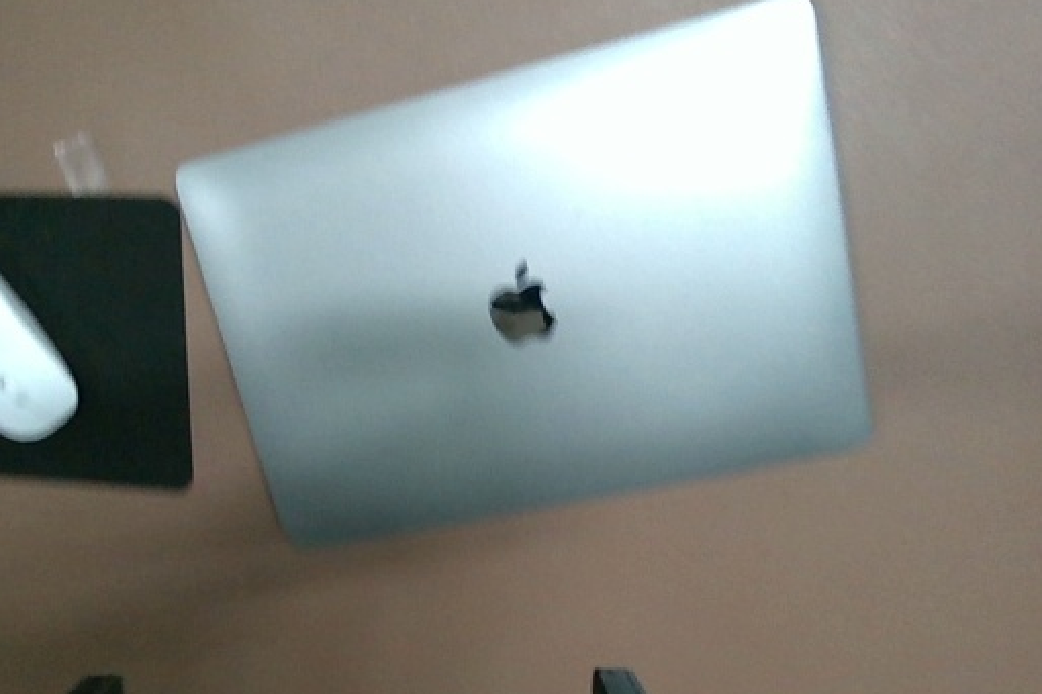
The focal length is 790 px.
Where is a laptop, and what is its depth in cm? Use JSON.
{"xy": [554, 280], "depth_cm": 38.1}
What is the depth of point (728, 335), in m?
0.376
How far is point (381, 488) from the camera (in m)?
0.420
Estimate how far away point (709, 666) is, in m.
0.426
